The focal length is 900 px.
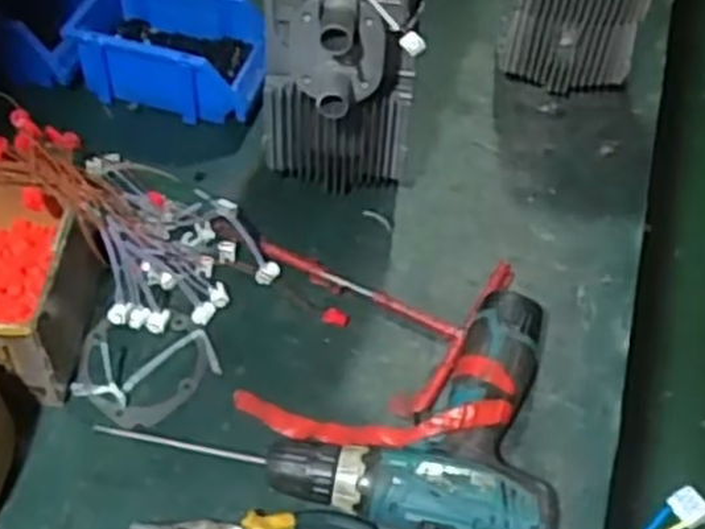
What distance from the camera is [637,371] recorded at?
1533 mm

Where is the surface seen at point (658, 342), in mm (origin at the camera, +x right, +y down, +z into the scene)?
(540, 138, 1603)

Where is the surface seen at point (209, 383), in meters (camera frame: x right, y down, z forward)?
(-0.109, 0.091, 0.685)

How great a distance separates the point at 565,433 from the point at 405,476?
15.0 cm

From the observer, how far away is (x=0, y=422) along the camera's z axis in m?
0.594

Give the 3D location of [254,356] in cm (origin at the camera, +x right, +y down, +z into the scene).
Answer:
(-7.7, 7.2, 70.4)

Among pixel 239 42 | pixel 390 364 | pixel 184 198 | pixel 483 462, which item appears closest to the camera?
pixel 483 462

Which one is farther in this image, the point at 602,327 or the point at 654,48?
the point at 654,48

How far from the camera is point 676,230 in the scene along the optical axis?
1795 mm

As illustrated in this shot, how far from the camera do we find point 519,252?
79.0 cm

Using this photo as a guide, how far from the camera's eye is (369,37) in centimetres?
64.6

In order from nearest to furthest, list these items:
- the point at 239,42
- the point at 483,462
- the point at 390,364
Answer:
the point at 483,462 < the point at 390,364 < the point at 239,42

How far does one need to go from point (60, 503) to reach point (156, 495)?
67 millimetres

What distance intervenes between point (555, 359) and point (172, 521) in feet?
1.048

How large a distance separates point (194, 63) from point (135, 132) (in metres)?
0.109

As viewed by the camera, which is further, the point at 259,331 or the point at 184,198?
the point at 184,198

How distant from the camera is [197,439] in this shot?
0.645 m

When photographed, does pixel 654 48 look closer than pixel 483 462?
No

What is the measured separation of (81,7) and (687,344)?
3.923 feet

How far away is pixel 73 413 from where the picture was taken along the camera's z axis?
66.3cm

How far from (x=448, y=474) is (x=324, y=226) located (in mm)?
280

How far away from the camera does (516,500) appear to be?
588 millimetres

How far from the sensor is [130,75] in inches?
33.85
